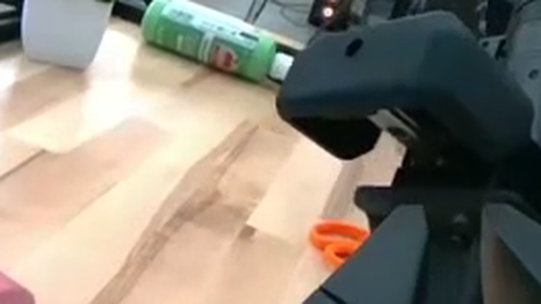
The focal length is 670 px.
Operator: How much further from the lens than the point at (476, 109) is the point at (83, 302) in metres? Answer in a sentence.
Robot: Seen from the camera, the point at (83, 302) lies further off than the point at (476, 109) by about 0.212 m.
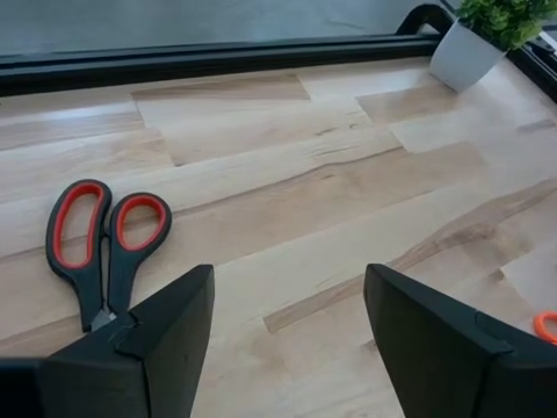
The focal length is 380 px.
Operator: How much further from the lens than the point at (101, 174) is the point at (330, 112) in metres? Answer in a sentence.
Robot: Seen from the camera, the point at (330, 112) lies further off than the point at (101, 174) by about 0.125 m.
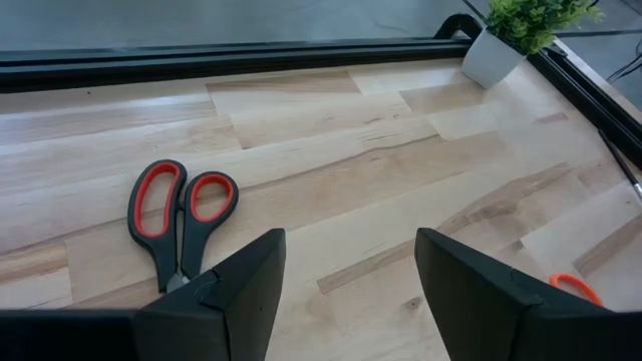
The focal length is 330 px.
Operator: How much further from the lens than the point at (417, 198) is the point at (539, 111) in metres? Answer in a sentence.
Robot: Seen from the camera, the point at (539, 111) lies further off than the point at (417, 198) by about 0.175 m.
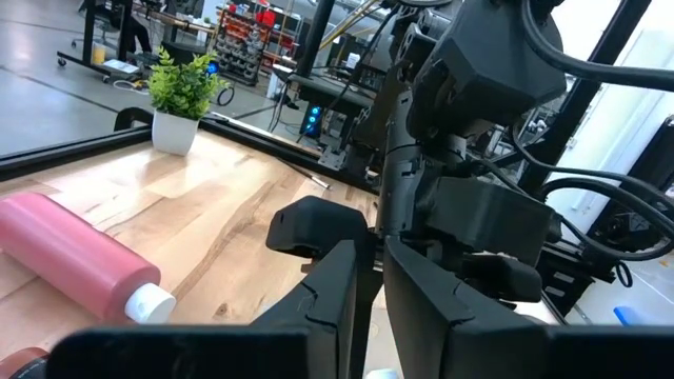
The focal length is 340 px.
Operator: How much further from the lens than the point at (358, 241) is the point at (65, 71) in metres? Answer in a sentence.
Robot: Seen from the camera, the point at (65, 71) lies further off than the point at (358, 241) by about 3.289 m.
